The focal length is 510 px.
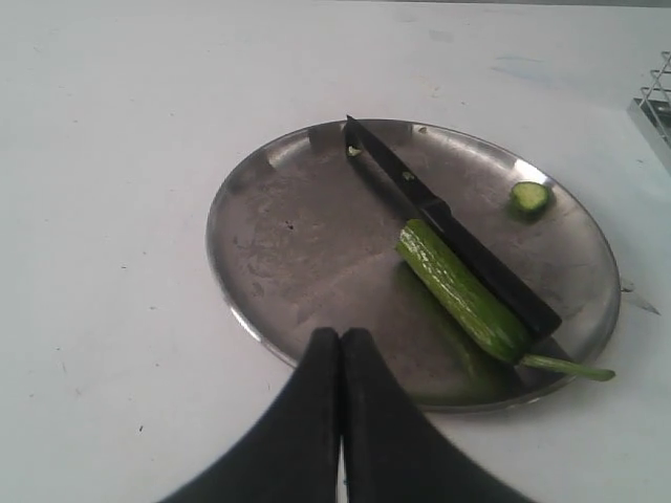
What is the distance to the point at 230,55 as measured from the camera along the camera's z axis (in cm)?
52.6

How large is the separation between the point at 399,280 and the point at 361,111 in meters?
0.20

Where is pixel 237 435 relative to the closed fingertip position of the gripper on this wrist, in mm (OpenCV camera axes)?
(-46, 62, 117)

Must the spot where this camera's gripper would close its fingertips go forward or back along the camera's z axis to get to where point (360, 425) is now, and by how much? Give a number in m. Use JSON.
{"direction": "back", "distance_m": 0.041}

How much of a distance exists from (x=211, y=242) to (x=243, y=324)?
6.6 centimetres

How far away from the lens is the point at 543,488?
232mm

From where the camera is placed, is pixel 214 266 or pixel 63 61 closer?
pixel 214 266

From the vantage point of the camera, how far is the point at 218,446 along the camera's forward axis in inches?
9.13

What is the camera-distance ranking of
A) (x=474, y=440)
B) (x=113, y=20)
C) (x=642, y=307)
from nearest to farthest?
(x=474, y=440) < (x=642, y=307) < (x=113, y=20)

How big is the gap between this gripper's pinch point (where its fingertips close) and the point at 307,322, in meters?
0.17

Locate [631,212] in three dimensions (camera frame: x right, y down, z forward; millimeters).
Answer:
(222, -12, 388)

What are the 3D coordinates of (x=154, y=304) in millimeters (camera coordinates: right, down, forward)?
(-99, 42, 285)

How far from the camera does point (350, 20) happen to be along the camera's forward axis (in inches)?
24.93

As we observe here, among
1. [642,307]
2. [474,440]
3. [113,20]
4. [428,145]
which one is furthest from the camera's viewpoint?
[113,20]

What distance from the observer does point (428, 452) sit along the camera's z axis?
0.07 metres

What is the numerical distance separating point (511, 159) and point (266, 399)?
10.45 inches

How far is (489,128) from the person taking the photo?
0.46 m

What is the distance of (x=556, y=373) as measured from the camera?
0.27 meters

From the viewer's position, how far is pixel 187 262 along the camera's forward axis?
1.015 feet

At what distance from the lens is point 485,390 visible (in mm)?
264

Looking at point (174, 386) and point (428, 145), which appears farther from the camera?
point (428, 145)

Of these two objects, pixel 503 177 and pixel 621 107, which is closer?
pixel 503 177

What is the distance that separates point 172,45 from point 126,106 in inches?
5.15

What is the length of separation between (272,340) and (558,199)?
233 millimetres

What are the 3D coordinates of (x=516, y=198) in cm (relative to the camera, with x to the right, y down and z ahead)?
(13.2, -2.1, 37.4)

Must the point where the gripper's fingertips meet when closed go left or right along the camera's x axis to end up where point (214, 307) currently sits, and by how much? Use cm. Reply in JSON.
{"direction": "left", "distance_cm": 6.8}

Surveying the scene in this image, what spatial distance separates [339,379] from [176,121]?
37.3cm
